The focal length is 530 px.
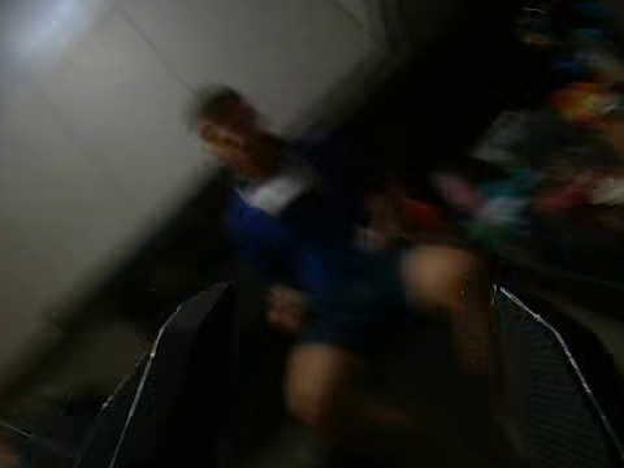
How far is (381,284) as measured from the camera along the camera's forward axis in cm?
98.2

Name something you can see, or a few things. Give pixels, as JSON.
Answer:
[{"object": "blurred person", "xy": [323, 267]}]

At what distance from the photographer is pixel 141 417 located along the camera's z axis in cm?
7.2

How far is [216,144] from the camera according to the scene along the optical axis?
132.9cm

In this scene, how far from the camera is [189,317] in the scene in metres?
0.09

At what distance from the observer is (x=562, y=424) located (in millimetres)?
79

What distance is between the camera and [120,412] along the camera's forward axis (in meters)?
0.07

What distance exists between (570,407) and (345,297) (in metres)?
0.91

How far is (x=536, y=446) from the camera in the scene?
8.7 centimetres

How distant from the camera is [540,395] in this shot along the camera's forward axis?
0.285 feet

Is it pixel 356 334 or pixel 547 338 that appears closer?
pixel 547 338

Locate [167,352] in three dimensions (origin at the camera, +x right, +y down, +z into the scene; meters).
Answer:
(-0.022, 0.018, 0.082)

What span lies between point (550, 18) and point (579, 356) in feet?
3.09

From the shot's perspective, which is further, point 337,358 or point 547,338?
point 337,358

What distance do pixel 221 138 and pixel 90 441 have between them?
128.4 centimetres

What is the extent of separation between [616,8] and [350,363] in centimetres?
73.8

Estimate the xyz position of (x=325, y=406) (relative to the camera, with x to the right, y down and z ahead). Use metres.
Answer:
(0.023, 0.293, 0.904)
